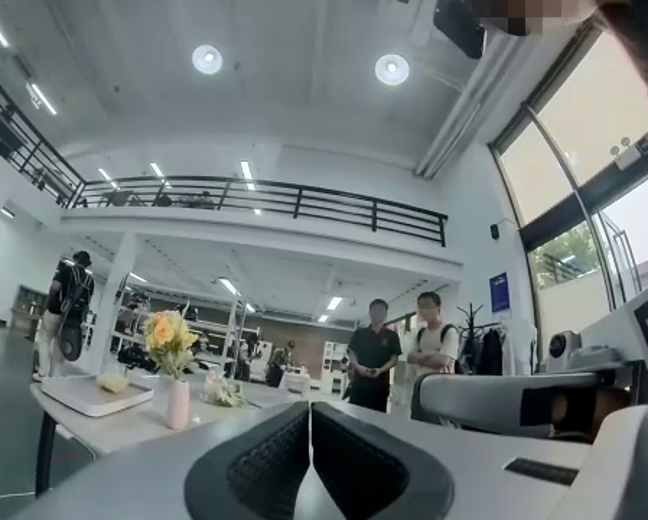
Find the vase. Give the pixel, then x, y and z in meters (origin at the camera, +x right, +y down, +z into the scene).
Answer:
[178,400], at (-0.341, 0.318, 0.378)

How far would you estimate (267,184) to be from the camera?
10.834 feet

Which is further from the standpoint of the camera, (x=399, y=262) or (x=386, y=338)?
(x=399, y=262)

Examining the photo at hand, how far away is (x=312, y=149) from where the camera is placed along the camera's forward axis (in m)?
4.031

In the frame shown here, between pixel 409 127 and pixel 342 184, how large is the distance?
1849 millimetres

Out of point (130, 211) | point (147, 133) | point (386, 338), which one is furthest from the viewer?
point (147, 133)

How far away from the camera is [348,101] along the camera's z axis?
3.714 metres

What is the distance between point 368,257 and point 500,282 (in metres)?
1.614

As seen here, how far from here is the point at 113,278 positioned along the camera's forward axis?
2324 millimetres

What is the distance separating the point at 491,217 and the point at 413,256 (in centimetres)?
115.4

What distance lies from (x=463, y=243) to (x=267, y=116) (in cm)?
400.2

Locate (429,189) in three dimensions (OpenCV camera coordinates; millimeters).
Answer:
(1974, -1359, 3955)

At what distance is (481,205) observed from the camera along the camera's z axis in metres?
2.722

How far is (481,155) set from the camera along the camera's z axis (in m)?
2.824

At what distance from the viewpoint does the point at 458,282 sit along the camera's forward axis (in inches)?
115.64

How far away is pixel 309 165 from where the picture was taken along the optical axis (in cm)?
390.5

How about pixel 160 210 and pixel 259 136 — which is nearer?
pixel 160 210

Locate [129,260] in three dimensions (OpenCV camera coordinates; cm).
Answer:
(-284.4, -10.0, 255.3)
